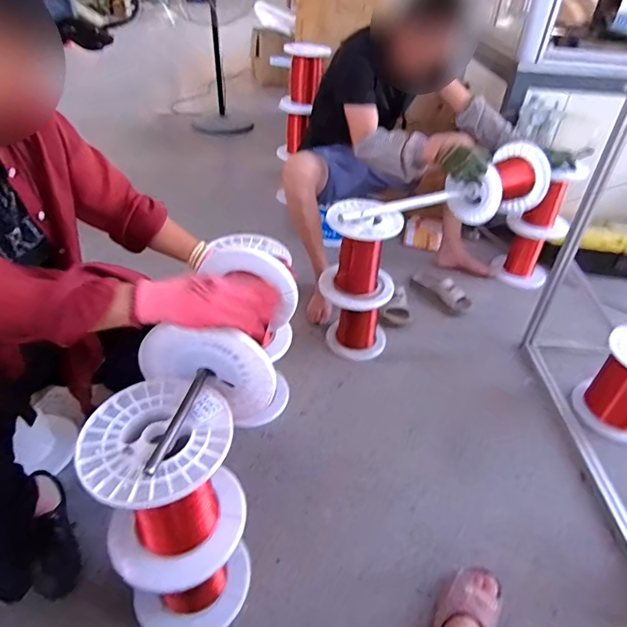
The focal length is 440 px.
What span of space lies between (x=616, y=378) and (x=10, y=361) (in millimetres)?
1381

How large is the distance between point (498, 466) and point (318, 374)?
1.697ft

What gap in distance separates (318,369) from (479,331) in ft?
1.806

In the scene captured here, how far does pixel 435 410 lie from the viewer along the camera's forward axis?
48.14 inches

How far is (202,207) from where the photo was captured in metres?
2.293

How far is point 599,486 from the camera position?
1.028m

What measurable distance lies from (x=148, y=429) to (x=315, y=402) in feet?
2.104

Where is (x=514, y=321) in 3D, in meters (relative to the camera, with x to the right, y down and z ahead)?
(0.662, 0.024, 1.447)

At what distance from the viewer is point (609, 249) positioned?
1.612 m

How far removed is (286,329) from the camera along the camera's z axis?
105.1 cm

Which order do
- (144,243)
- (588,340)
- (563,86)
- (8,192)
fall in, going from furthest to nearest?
(563,86), (588,340), (144,243), (8,192)

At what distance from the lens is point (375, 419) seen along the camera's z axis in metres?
1.184

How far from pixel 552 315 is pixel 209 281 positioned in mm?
1111

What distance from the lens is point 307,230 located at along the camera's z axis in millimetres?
1402

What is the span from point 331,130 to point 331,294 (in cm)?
66.2

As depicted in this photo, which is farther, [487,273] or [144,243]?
[487,273]

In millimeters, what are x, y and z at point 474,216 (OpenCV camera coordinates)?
(482, -291, 1298)

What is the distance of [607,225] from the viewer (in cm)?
164.5

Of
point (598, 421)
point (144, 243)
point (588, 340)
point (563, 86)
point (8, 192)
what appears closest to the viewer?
point (8, 192)

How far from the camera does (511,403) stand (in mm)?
1232

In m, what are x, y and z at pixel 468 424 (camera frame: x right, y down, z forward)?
(0.416, 0.295, 1.186)

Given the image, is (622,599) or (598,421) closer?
(622,599)

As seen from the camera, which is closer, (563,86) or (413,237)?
(563,86)
